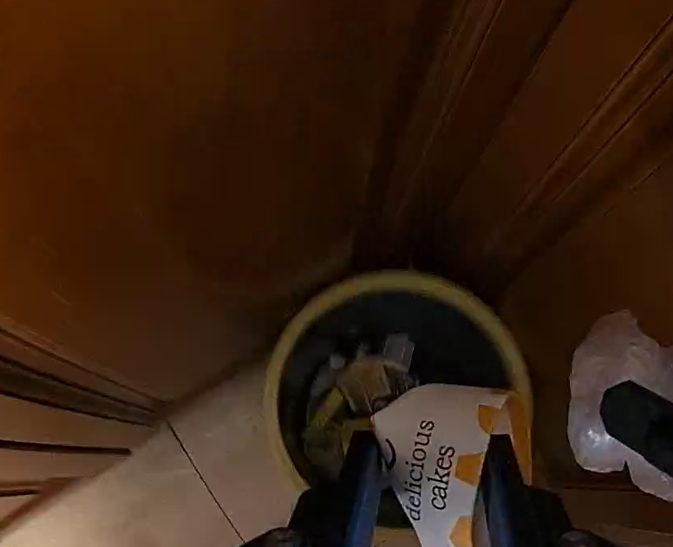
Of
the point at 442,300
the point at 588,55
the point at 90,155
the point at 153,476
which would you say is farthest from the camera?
the point at 153,476

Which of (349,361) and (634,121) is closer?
(634,121)

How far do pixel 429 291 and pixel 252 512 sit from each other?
406 millimetres

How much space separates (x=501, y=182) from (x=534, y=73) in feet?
0.357

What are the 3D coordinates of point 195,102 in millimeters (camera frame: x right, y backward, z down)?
(-58, -188, -68)

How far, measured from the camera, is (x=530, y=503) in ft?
0.285

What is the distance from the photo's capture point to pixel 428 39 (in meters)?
0.220

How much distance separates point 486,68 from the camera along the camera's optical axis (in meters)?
0.262

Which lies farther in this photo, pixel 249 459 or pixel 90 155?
pixel 249 459

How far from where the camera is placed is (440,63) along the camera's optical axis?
242 mm

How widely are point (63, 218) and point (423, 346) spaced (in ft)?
1.449

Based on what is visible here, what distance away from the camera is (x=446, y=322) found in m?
0.487

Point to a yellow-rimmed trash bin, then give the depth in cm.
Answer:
[395, 289], 46.8 cm

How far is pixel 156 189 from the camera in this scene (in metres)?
0.225

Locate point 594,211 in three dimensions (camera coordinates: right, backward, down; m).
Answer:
(0.166, -0.296, -0.044)

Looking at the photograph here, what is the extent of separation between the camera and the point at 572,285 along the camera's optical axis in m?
0.354

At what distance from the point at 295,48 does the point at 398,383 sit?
0.434m

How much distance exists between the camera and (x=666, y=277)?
258mm
